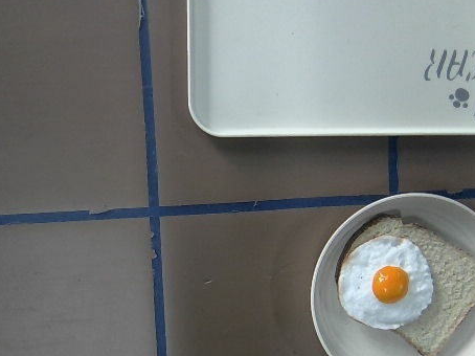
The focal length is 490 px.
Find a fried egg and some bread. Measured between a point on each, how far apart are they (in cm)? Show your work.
Fried egg: at (385, 284), depth ≈ 45.7 cm
Bread: at (462, 279), depth ≈ 47.3 cm
Offset in the image plane ≈ 8.3 cm
Depth offset = 47.3 − 45.7 = 1.6 cm
Straight-line distance = √(offset in the image plane² + depth offset²) = √(8.3² + 1.6²) = 8.5 cm
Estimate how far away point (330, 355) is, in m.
0.47
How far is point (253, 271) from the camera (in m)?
0.49
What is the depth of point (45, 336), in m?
0.49
